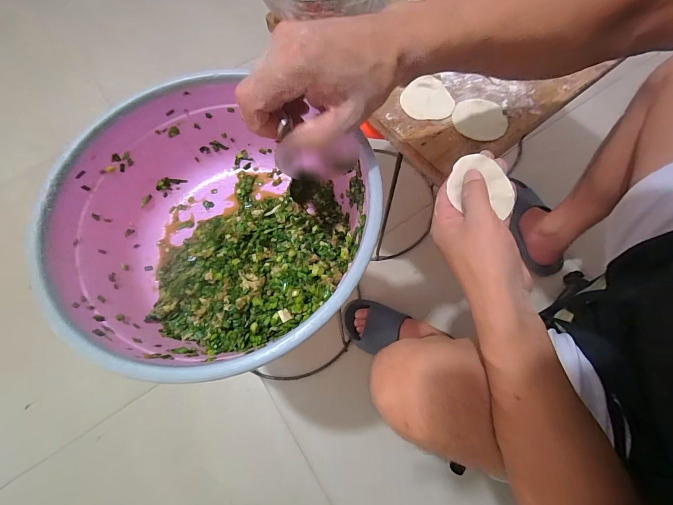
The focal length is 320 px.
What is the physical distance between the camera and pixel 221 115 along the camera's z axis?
0.360m

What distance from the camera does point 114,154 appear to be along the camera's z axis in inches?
12.81

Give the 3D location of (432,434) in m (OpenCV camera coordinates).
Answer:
(0.083, 0.158, 0.275)

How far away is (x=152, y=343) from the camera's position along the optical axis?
10.78 inches

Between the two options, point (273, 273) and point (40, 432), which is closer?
point (273, 273)

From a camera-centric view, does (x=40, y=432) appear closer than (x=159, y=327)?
No

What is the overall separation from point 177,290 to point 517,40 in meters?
0.365

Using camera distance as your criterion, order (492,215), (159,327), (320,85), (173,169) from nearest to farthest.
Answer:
1. (320,85)
2. (492,215)
3. (159,327)
4. (173,169)

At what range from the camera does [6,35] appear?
1421 millimetres

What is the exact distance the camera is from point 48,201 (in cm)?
27.7

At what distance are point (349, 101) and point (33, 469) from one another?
3.177ft

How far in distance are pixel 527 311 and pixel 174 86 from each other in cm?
39.7

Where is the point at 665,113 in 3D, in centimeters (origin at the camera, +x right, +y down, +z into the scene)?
(47.6, -20.2, 45.9)

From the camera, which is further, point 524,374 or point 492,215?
point 492,215

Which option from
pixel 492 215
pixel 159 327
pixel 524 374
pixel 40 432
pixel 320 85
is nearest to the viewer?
pixel 320 85

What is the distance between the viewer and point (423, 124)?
1.294 feet

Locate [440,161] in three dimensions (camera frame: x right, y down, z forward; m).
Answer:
(0.123, -0.107, 0.373)

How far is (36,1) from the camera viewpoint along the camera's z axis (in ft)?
4.624

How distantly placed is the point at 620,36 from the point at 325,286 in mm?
317

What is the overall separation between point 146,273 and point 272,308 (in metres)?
0.167

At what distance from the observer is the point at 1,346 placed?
2.590ft

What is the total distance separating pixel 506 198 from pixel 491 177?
0.026m

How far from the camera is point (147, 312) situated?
321 mm
